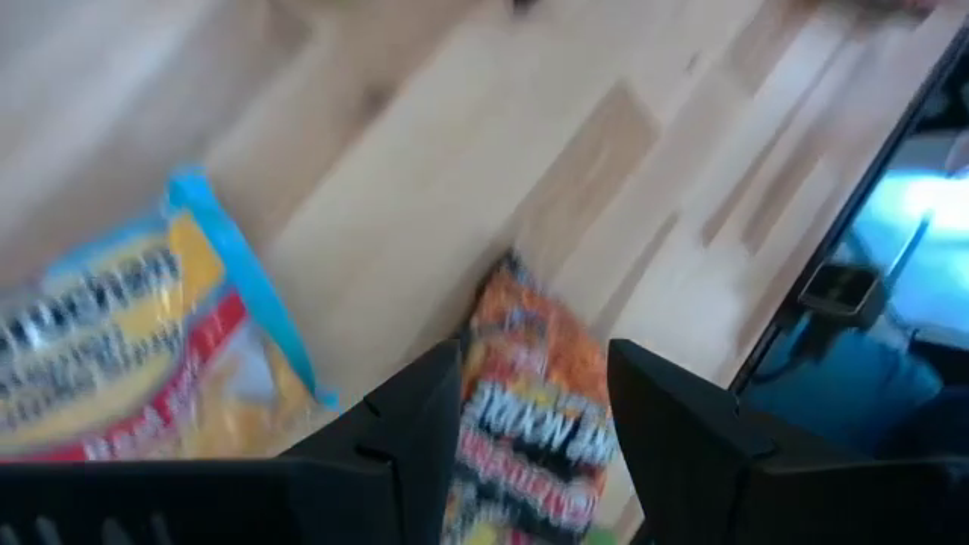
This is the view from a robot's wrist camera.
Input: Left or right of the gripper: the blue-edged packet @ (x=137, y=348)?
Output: left
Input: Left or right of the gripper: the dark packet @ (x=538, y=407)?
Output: right
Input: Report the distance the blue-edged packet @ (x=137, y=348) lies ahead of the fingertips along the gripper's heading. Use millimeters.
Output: Looks like 60 mm.
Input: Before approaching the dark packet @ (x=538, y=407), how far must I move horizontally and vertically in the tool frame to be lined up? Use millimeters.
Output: In the end effector's frame, pointing the fingers straight at the dark packet @ (x=538, y=407) calls for a shift of 16 mm to the right and 101 mm down.
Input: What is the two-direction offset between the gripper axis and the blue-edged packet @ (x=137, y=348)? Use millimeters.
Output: Go 138 mm to the left and 30 mm down.
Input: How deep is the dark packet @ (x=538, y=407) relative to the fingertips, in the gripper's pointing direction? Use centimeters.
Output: Approximately 12.6 cm.
